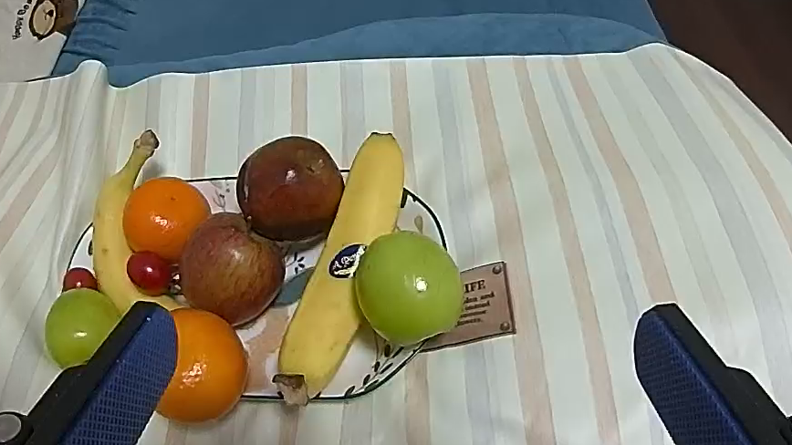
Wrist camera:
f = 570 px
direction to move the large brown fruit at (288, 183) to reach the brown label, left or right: right
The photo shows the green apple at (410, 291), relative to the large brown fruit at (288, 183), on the right.
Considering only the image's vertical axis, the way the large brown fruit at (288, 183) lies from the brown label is up.
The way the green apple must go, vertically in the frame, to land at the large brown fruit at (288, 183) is up.
